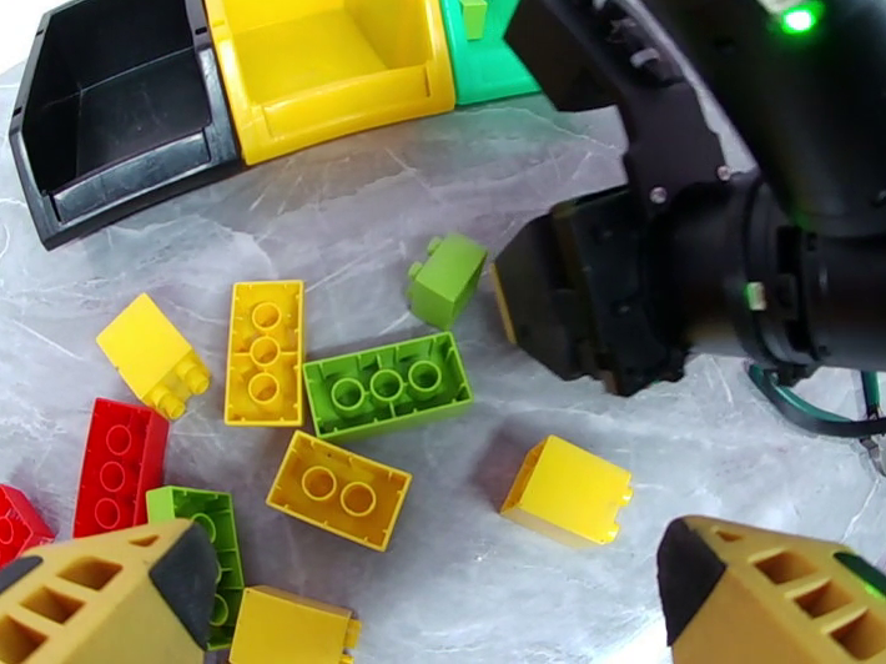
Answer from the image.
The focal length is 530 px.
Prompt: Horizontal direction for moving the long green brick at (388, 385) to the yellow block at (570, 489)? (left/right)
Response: right

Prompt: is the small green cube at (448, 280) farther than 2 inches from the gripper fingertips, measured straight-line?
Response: Yes.

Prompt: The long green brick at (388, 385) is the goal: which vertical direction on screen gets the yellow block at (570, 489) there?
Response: up

